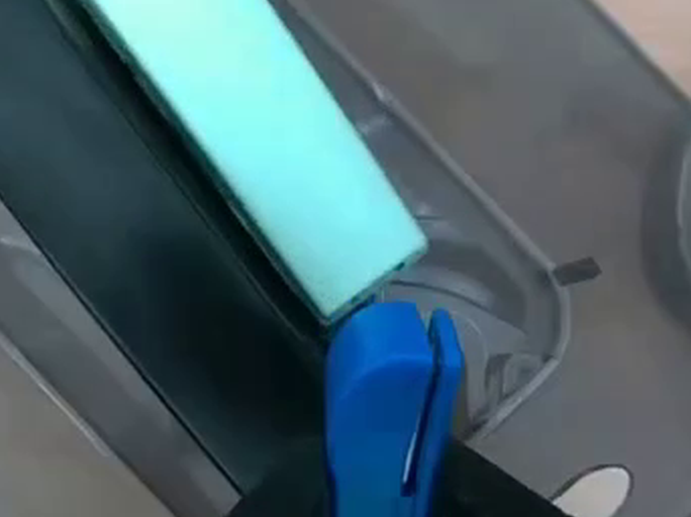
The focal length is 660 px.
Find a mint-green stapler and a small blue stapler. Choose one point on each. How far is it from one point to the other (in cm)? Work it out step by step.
Mint-green stapler: at (243, 120), depth ≈ 11.6 cm
Small blue stapler: at (378, 425), depth ≈ 8.5 cm
Gap in the image plane ≈ 5.4 cm
Depth gap = 11.6 - 8.5 = 3.1 cm
Straight-line distance = √(gap in the image plane² + depth gap²) = √(5.4² + 3.1²) = 6.2 cm
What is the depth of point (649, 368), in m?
0.175
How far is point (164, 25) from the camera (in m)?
0.110
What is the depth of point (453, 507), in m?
0.082
